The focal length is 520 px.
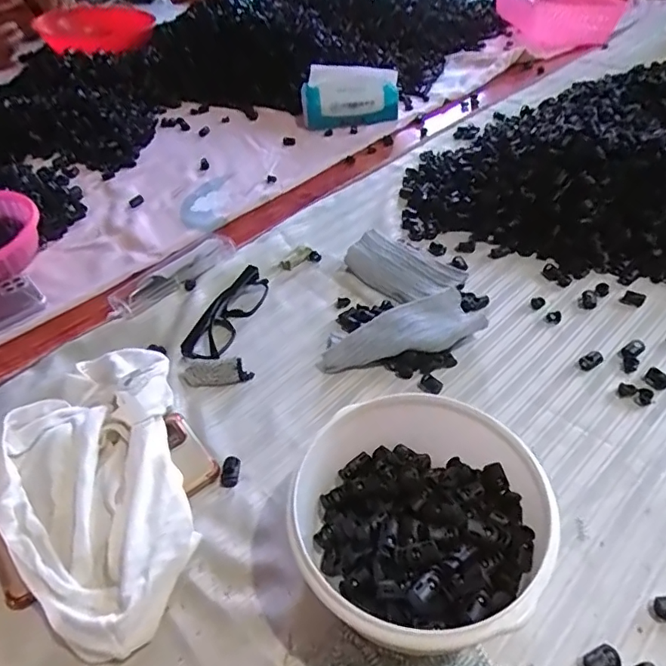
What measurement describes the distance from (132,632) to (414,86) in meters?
0.994

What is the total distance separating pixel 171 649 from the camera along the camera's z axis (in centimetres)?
34.3

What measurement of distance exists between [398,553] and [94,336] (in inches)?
16.50

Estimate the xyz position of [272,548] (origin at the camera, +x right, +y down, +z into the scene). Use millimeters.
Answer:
(-45, 162, 388)

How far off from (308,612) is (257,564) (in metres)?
0.053

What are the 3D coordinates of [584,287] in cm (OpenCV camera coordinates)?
(27.1, -4.9, 55.9)

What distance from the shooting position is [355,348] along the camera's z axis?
50.1 cm

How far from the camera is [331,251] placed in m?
0.671

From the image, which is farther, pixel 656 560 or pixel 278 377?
pixel 278 377

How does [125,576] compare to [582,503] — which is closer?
[125,576]

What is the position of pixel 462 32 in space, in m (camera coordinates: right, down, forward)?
(0.298, -0.690, 1.189)

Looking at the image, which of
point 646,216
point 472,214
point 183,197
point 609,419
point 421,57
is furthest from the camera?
point 421,57

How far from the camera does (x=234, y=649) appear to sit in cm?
34.2

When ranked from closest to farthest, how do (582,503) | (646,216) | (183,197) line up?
(582,503) < (646,216) < (183,197)

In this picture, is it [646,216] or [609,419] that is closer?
[609,419]

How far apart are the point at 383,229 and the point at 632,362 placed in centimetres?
32.7

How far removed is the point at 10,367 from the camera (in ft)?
1.926

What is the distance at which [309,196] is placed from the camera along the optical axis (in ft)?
2.651

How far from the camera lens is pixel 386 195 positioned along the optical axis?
75.0 centimetres

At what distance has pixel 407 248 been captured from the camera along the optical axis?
0.614m

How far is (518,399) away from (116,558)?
349mm

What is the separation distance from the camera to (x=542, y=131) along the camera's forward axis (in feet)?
2.177

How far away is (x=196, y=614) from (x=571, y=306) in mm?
448
